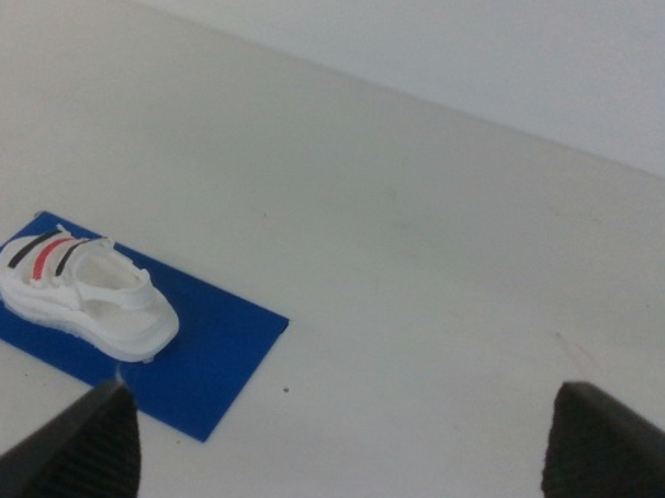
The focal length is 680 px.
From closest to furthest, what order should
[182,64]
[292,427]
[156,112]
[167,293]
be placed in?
1. [292,427]
2. [167,293]
3. [156,112]
4. [182,64]

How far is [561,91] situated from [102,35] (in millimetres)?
429

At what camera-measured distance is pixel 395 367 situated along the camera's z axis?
0.439 m

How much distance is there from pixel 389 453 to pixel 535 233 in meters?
0.235

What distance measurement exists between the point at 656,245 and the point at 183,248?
366 mm

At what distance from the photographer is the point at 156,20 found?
0.681m

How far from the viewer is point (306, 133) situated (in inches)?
23.19

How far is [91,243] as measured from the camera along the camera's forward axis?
16.19 inches

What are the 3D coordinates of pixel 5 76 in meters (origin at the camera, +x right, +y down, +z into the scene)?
(-0.288, -0.152, 0.595)

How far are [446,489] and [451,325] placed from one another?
118 millimetres

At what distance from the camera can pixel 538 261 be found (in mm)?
521

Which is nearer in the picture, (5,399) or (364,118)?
(5,399)

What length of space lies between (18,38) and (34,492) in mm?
658

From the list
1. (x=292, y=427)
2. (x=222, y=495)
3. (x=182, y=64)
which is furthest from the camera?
(x=182, y=64)

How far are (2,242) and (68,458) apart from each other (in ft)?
1.396

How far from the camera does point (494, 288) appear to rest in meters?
0.497

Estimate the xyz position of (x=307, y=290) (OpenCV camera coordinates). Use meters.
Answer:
(-0.017, 0.029, 0.477)

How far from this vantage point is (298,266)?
491mm

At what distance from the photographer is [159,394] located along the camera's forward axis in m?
0.405

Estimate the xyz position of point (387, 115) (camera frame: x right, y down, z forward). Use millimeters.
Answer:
(51, -124, 637)

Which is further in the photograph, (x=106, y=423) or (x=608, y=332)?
(x=608, y=332)

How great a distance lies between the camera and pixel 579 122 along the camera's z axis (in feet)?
1.991
